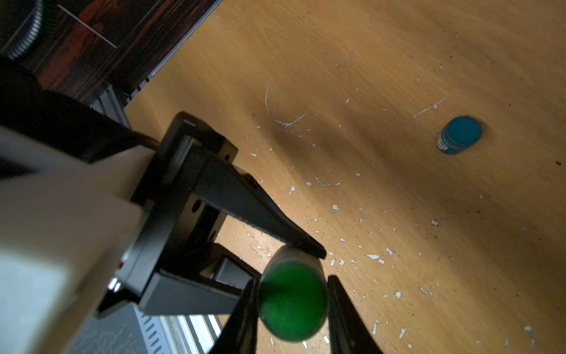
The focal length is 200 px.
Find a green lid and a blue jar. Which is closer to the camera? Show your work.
Green lid: at (292, 302), depth ≈ 8.2 cm
Blue jar: at (460, 134), depth ≈ 21.7 cm
Comparison: 8.2 < 21.7
Closer to the camera: green lid
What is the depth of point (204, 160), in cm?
9.6
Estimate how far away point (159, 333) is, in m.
0.321
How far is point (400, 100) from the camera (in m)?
0.277
